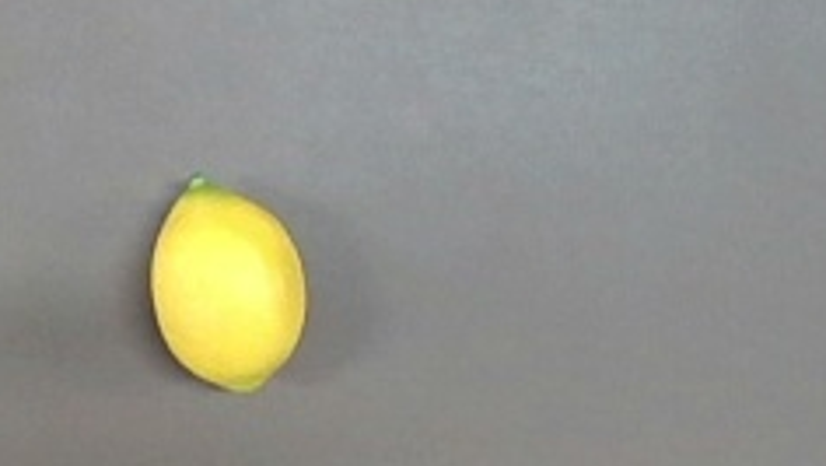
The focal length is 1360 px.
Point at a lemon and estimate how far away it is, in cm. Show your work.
Position in the image: (232, 289)
Endpoints: (227, 190), (227, 390)
Apparent span = 390 - 190 = 200 px
Real span ≈ 8.4 cm
Depth = focal length · real span / apparent span = 1360 · 8.4 / 200 = 57.1 cm
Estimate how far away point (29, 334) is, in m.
0.61
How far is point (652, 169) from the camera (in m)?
0.60
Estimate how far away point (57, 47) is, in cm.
59.4
